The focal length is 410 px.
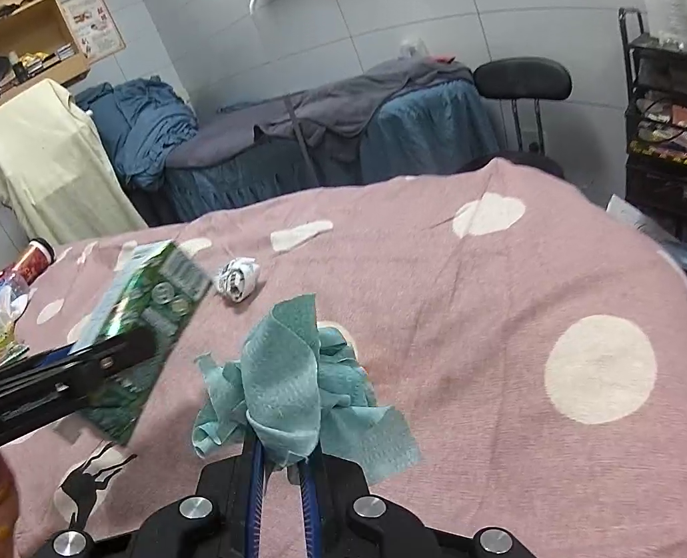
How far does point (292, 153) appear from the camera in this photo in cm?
101.8

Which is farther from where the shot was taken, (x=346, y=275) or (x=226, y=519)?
(x=346, y=275)

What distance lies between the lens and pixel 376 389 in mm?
261

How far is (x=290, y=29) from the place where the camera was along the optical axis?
167.8cm

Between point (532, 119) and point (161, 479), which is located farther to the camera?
point (532, 119)

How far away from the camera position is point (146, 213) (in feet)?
6.056

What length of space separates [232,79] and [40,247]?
1.809 m

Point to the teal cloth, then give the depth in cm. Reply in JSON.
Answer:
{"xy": [295, 383], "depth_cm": 10.8}

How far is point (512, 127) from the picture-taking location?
119.6 centimetres

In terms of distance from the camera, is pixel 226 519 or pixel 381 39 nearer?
pixel 226 519

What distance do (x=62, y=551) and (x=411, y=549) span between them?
6.5 centimetres

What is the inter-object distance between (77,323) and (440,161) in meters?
0.910

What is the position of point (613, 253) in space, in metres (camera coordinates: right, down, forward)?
(0.196, -0.024, 0.250)

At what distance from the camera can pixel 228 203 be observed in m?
1.436

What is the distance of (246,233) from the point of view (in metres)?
0.496

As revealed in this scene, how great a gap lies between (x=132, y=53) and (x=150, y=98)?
67.4cm

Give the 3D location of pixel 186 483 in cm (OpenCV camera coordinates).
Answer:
(-9.3, 12.4, 21.3)

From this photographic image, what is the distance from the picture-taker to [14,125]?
1167 millimetres
